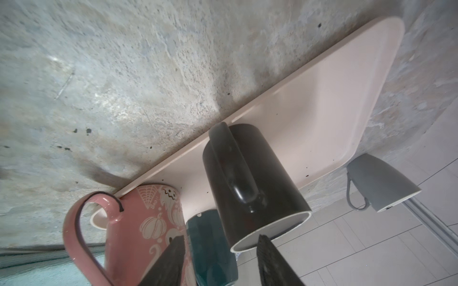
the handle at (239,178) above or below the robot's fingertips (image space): above
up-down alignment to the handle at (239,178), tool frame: up 0.028 metres
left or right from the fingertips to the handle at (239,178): right
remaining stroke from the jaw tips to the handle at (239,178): 0.023 metres
